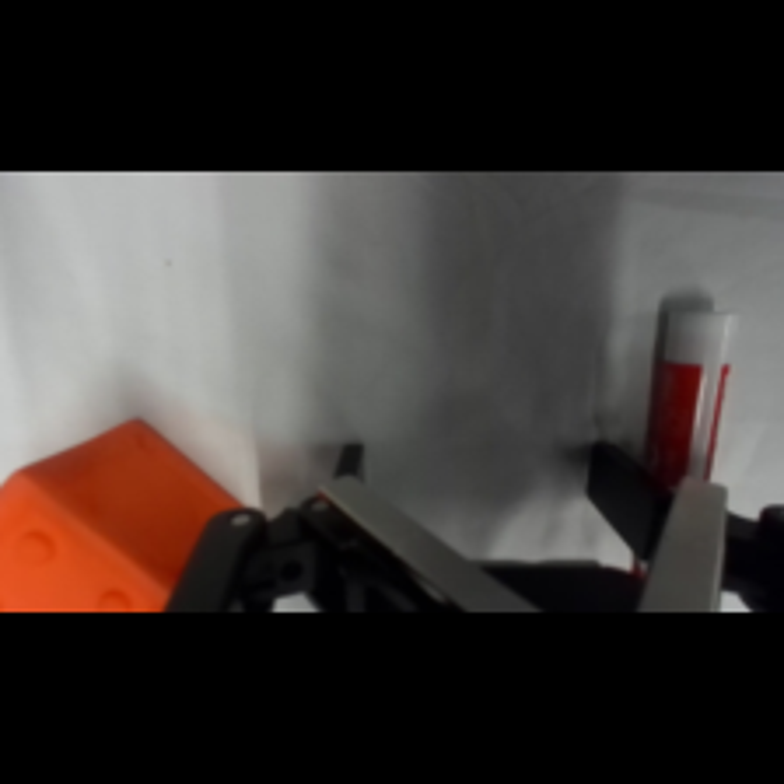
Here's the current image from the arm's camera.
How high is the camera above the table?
150 mm
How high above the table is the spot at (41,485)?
49 mm
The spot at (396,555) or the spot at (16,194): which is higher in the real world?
the spot at (396,555)
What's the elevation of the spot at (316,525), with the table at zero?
56 mm
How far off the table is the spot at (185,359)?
0 mm
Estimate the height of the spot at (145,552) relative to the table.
46 mm
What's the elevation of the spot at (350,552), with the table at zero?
65 mm
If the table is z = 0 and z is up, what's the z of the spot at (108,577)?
50 mm
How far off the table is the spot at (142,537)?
42 mm
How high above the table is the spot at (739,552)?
60 mm
